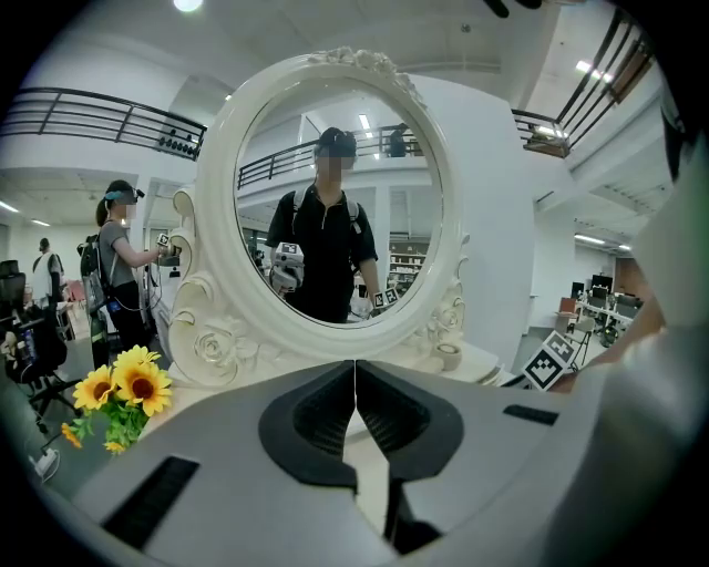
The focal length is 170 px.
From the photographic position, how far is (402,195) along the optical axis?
2.640 metres

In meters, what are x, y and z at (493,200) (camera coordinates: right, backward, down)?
(0.590, -0.545, -0.345)

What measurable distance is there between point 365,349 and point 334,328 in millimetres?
72

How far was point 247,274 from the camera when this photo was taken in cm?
21.0

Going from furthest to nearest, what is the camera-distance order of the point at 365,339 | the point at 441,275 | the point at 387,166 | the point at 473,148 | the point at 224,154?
the point at 387,166 > the point at 473,148 > the point at 441,275 > the point at 365,339 > the point at 224,154

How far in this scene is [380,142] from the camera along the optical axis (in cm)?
246.3

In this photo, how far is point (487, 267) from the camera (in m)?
0.583

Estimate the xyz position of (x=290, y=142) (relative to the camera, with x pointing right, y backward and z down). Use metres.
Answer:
(-1.460, -3.061, -3.246)

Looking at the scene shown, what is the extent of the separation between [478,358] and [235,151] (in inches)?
26.61

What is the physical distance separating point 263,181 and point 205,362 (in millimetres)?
4251

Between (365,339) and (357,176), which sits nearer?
(365,339)

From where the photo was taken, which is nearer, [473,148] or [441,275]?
[441,275]

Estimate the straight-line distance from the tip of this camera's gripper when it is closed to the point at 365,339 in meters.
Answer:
0.202

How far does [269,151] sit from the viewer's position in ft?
9.888

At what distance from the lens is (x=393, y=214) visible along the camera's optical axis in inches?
107.56

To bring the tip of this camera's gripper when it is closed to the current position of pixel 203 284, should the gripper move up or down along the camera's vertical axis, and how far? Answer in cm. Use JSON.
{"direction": "up", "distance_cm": 5.1}

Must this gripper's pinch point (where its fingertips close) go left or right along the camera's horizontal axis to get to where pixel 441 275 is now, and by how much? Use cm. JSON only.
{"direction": "right", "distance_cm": 20.1}

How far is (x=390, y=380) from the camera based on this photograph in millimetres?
79

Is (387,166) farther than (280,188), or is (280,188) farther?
(280,188)

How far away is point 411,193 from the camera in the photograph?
257.0cm

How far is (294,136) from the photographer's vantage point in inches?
120.79

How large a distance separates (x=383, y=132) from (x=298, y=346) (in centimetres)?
363.2

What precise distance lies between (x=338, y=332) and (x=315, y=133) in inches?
179.30

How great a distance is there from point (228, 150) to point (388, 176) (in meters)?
2.971

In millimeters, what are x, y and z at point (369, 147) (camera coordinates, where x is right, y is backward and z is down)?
(279, -2544, -2442)

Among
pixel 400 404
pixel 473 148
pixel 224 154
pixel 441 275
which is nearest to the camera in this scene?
pixel 400 404

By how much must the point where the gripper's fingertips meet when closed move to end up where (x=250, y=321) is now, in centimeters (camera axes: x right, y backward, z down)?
(-15.8, -10.8, 0.4)
